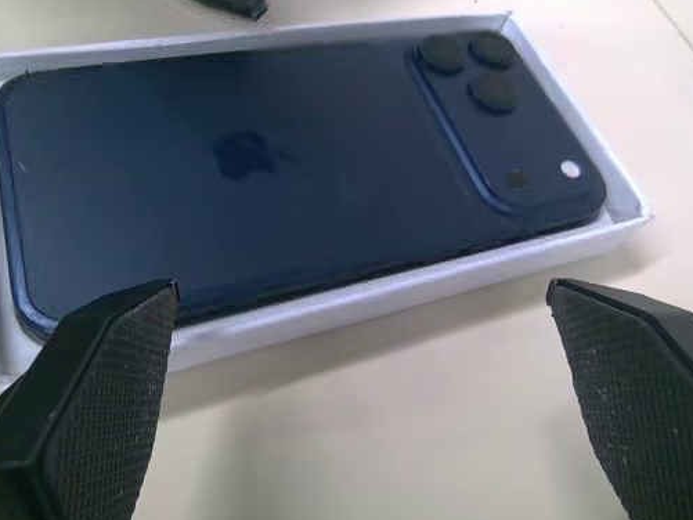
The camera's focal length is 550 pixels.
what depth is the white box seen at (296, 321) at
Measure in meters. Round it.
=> I'd estimate 0.12m.
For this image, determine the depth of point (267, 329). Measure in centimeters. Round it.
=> 12cm, roughly.
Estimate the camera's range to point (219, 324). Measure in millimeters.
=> I'd say 117mm.
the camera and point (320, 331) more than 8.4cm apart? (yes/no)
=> Yes.
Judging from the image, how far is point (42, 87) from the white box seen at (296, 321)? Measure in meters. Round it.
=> Roughly 0.09m in a straight line.
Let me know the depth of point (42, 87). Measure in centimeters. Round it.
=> 13cm, roughly.
